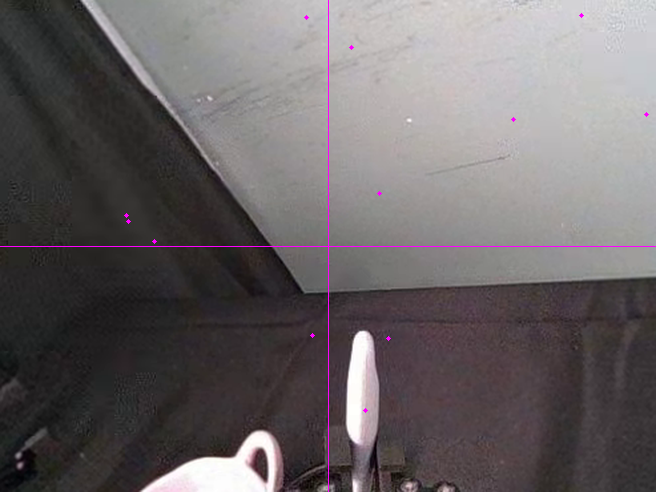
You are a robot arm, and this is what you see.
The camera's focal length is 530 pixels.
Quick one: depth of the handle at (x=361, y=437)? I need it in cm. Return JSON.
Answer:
{"answer_cm": 14.6}
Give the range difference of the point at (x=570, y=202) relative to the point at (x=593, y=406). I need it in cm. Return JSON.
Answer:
{"answer_cm": 38.7}
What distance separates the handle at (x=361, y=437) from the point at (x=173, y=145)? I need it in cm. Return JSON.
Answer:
{"answer_cm": 84.6}
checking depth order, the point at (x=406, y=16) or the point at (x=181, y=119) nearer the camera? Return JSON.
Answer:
{"answer": "point at (x=406, y=16)"}
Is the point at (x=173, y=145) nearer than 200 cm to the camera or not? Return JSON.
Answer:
{"answer": true}
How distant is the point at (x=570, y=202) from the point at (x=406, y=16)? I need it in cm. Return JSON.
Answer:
{"answer_cm": 32.6}
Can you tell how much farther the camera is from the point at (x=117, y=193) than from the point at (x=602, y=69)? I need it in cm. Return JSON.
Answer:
{"answer_cm": 34.8}
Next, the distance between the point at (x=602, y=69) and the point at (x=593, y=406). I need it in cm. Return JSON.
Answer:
{"answer_cm": 41.3}
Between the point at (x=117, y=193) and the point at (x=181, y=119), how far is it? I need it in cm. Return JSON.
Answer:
{"answer_cm": 17.4}
